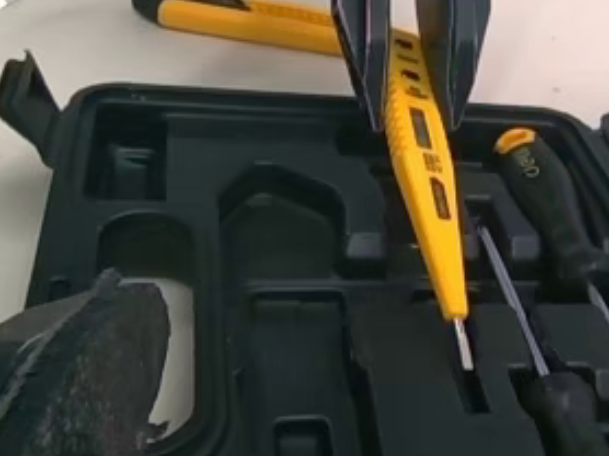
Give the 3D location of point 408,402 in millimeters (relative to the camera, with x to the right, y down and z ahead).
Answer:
(26, 43, 216)

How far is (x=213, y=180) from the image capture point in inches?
11.02

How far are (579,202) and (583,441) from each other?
0.10 meters

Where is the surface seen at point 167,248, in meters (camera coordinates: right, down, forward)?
(-0.039, 0.006, 0.260)

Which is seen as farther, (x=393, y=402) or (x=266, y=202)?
(x=266, y=202)

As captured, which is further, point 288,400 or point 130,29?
point 130,29

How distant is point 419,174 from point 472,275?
0.04 m

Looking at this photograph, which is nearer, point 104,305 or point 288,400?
point 104,305

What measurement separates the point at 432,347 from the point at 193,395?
6.3cm

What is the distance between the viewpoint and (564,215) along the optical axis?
0.913 ft

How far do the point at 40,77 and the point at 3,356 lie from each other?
214 millimetres

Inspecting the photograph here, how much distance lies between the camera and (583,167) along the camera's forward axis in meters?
0.30

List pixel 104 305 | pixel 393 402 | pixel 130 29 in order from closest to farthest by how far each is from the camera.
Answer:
pixel 104 305 < pixel 393 402 < pixel 130 29

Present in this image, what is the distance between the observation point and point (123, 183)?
0.29 m

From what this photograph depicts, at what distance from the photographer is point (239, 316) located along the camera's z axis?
244mm

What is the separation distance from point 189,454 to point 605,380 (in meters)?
0.11

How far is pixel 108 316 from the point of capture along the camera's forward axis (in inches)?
3.42

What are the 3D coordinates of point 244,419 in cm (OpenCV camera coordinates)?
(-1.4, 4.6, 21.2)

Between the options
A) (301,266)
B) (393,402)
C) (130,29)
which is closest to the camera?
(393,402)

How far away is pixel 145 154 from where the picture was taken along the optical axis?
0.31 m

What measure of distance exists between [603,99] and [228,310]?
0.816ft

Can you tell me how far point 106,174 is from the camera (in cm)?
29.5

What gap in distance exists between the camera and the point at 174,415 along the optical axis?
0.22 meters
